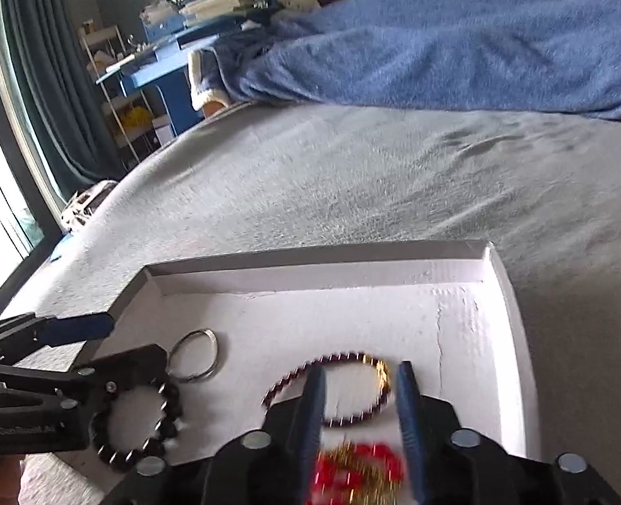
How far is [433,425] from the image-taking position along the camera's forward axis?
7.4 centimetres

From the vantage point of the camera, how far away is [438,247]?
216 mm

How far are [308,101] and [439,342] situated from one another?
0.77m

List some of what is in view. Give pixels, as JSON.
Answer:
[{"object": "thin dark beaded bracelet", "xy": [330, 389]}]

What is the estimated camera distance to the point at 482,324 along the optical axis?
0.629 ft

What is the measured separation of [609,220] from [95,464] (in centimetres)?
47.4

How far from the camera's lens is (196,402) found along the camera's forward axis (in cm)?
20.8

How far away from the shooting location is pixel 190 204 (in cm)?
48.7

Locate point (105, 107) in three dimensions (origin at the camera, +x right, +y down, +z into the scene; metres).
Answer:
(-1.242, -0.880, 1.704)

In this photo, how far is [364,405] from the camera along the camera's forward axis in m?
0.17

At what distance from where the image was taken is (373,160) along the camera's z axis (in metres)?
0.44

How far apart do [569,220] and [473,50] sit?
53.5 centimetres

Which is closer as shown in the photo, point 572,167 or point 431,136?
point 572,167

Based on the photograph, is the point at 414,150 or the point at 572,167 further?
the point at 414,150

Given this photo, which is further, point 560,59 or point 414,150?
point 560,59

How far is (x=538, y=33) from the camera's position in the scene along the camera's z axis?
552mm

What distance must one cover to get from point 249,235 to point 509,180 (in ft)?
0.95

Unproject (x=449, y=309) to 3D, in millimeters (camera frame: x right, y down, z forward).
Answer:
(89, 36, 209)
